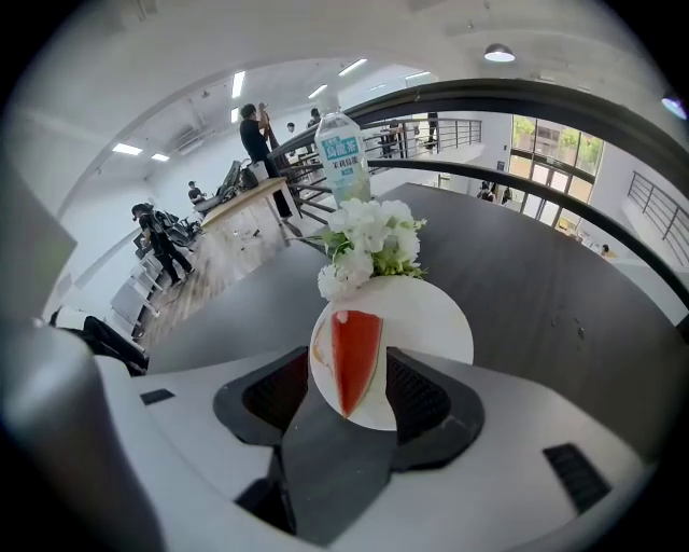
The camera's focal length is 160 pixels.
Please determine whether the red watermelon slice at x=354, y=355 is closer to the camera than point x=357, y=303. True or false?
True

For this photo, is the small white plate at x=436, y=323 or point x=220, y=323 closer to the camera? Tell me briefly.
The small white plate at x=436, y=323 is nearer the lens.

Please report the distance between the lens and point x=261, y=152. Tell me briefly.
1.635 m.

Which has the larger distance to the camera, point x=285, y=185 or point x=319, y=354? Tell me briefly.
I think point x=285, y=185.

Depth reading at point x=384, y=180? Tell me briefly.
Somewhere near 2.901 m.

